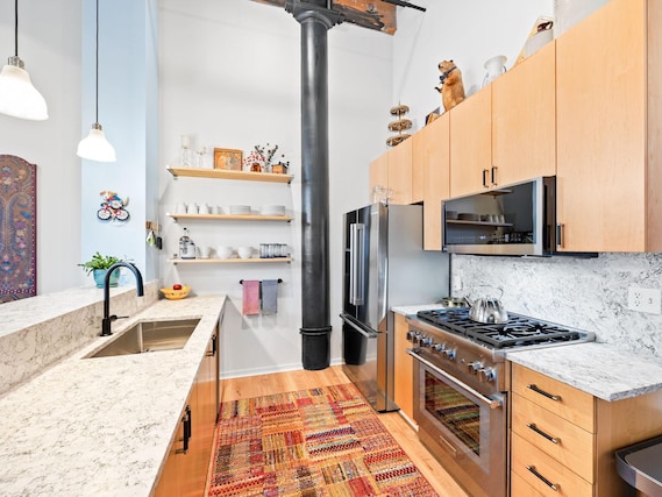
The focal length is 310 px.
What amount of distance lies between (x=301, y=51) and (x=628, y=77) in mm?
2894

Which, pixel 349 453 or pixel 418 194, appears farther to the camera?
pixel 418 194

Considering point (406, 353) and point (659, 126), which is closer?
point (659, 126)

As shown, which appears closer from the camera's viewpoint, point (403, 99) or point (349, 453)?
point (349, 453)

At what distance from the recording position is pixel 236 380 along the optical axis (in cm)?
324

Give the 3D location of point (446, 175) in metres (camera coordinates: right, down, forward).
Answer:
(0.85, -0.54, 2.29)

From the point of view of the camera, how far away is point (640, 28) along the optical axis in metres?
1.17

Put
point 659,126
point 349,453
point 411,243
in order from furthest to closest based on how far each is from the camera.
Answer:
1. point 411,243
2. point 349,453
3. point 659,126

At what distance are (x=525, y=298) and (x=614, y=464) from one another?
108 centimetres

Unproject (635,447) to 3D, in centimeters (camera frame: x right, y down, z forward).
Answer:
(113, 74, 114)

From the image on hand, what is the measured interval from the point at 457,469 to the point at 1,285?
13.0 ft

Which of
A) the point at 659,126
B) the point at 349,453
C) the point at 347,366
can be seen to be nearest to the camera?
the point at 659,126

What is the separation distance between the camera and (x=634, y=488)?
1119 mm

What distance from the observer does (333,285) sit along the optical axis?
3595 millimetres

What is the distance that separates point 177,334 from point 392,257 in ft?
5.62

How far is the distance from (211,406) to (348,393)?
1.37 metres

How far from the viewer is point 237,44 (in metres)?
3.33

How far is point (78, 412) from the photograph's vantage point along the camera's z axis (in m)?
0.93

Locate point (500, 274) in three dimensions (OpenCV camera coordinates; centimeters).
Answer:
(125, 19, 228)

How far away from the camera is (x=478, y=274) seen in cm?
246

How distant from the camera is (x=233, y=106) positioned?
10.8ft

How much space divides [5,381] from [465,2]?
386cm

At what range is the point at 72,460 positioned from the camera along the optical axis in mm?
710
